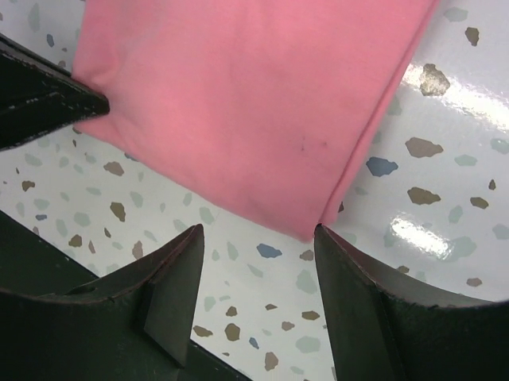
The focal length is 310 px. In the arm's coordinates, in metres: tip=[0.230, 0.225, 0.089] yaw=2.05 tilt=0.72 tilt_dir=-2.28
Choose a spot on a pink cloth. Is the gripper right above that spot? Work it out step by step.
Pink cloth: pixel (253, 101)
Where the gripper would land: (284, 206)
Gap right in the picture: about -0.020 m
Gap up in the picture: about 0.065 m
Picture right, in the arm's axes = (cos(yaw), sin(yaw)) = (cos(2.05), sin(2.05)) = (-0.461, 0.887)
Picture up, in the arm's axes = (-sin(yaw), cos(yaw)) = (-0.887, -0.461)
Move = gap right * picture right + gap up * picture up = -0.020 * (-0.461, 0.887) + 0.065 * (-0.887, -0.461) = (-0.048, -0.048) m
Goal = tip + move = (0.230, 0.225) + (-0.048, -0.048) = (0.182, 0.177) m
Length of the move = sqrt((-0.048)^2 + (-0.048)^2) = 0.068 m
Lined up (within 0.02 m)? 0.068 >= 0.02, so no
